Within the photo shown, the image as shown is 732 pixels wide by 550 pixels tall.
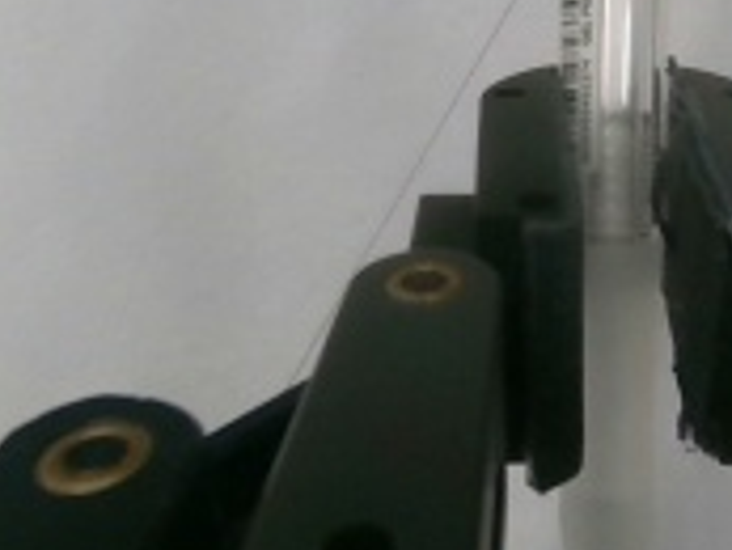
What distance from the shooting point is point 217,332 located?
0.196 metres

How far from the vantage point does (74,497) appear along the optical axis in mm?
66

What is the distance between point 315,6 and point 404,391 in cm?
15.6

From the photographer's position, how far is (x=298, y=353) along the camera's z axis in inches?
7.58

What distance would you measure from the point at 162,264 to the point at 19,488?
0.137m

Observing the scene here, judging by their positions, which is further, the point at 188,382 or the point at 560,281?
the point at 188,382

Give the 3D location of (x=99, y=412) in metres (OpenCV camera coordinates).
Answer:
(-0.019, 0.010, 0.074)

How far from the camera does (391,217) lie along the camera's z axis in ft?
0.640

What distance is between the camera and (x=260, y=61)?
208mm

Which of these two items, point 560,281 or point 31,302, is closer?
point 560,281

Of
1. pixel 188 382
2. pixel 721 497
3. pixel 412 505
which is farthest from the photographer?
pixel 188 382

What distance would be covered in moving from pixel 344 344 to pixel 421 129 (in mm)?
129

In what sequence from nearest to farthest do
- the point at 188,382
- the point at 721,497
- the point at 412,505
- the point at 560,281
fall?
1. the point at 412,505
2. the point at 560,281
3. the point at 721,497
4. the point at 188,382

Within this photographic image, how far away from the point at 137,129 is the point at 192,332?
0.154 ft

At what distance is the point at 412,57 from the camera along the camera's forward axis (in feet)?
0.664

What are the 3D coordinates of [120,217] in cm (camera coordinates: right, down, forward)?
(-5.0, -1.2, 20.6)

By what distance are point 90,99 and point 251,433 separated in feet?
0.504

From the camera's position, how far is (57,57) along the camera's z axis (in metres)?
0.217

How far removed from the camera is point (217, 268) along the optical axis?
0.655 ft

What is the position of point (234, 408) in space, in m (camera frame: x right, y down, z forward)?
(-0.025, 0.026, 0.192)

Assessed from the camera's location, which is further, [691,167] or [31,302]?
[31,302]

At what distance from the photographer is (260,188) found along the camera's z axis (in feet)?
0.662
